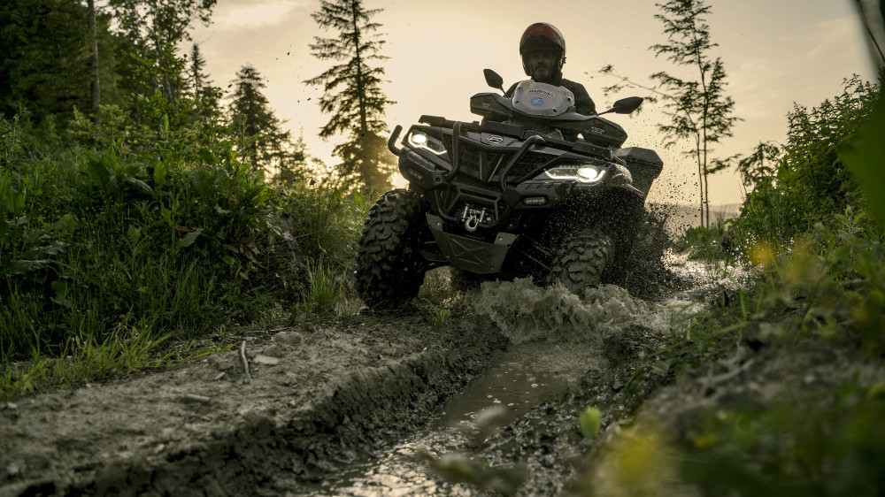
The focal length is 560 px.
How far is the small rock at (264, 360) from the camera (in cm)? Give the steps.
Edge pixels: (254, 358), (278, 362)
True size ≈ 12.4 cm
Size in pixels = √((278 - 254)² + (362 - 358)²) = 24 px
Distance from the camera = focal length × true size / size in pixels = 560 × 12.4 / 24 = 289.3 cm
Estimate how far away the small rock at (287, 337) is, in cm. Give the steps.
Edge pixels: (273, 337), (302, 337)
True size ≈ 15.8 cm
Size in pixels = 302 - 273 = 29 px
Distance from the camera = focal length × true size / size in pixels = 560 × 15.8 / 29 = 305.1 cm
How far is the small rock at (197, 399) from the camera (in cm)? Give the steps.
Edge pixels: (180, 397), (211, 400)
True size ≈ 12.2 cm
Size in pixels = √((211 - 180)² + (400 - 397)²) = 31 px
Distance from the camera = focal length × true size / size in pixels = 560 × 12.2 / 31 = 220.4 cm
